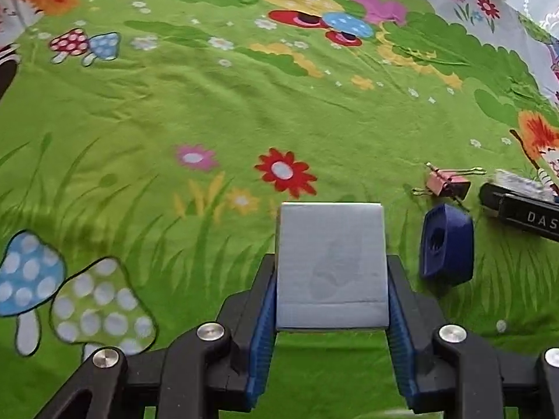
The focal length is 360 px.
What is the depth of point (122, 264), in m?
0.159
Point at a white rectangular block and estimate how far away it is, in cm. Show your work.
Pixel: (330, 247)
Endpoints: (277, 266), (386, 266)
Apparent span = 386 − 277 = 109 px
True span ≈ 3.3 cm
Depth = focal length × true span ÷ apparent span = 360 × 3.3 ÷ 109 = 10.9 cm
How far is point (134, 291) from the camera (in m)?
0.155
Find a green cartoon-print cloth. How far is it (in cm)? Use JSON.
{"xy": [161, 57], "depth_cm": 24.0}
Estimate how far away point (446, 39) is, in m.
0.411
